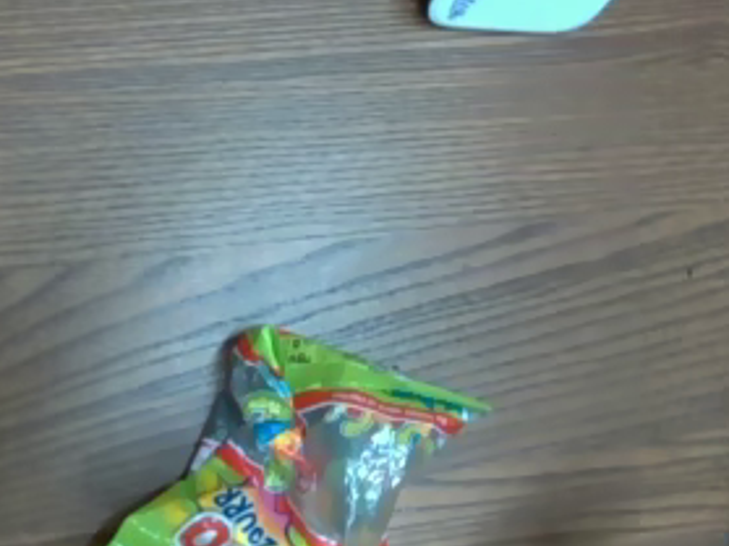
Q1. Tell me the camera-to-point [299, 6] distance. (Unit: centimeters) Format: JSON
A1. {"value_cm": 43.2}

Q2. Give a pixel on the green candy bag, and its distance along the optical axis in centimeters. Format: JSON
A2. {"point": [312, 500], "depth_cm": 36.1}

